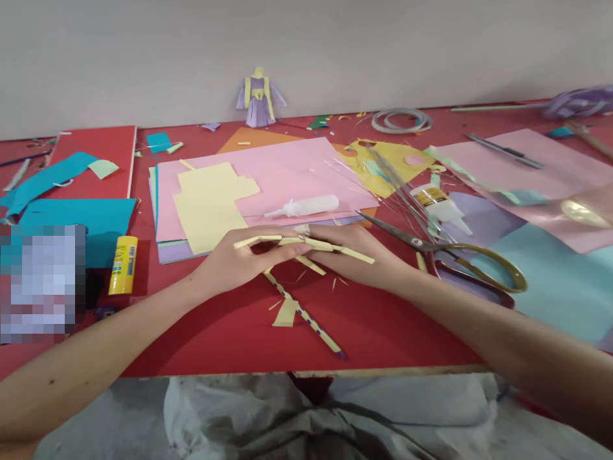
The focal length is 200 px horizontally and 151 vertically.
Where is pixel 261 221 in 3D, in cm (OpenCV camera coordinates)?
(-6.5, -1.7, 29.2)

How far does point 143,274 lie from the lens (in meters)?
0.22

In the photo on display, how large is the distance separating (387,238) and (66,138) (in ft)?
2.05

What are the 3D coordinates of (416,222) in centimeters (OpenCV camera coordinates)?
(14.4, -1.5, 35.2)

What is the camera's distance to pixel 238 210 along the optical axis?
0.29 meters

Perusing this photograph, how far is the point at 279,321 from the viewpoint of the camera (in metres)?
0.23

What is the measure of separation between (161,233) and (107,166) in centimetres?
21.2

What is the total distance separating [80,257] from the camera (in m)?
0.18

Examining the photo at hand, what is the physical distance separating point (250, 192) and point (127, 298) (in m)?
0.26

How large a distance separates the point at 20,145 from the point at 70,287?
0.46 m

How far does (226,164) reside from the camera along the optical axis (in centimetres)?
32.7

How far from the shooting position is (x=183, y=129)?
36.5 centimetres

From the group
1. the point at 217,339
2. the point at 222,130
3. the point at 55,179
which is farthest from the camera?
the point at 222,130

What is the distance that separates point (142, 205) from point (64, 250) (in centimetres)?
13.0

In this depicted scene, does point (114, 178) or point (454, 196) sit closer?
point (114, 178)

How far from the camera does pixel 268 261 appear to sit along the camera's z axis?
0.19 meters

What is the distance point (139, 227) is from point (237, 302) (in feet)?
0.66

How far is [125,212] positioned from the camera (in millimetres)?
245

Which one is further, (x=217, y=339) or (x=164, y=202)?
(x=164, y=202)

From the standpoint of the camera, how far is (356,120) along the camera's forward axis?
0.46 meters

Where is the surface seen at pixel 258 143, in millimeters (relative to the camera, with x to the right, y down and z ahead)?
(-89, -216, 372)

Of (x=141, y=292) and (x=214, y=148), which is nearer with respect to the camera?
(x=141, y=292)

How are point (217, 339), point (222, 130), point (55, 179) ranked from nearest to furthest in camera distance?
point (217, 339), point (55, 179), point (222, 130)
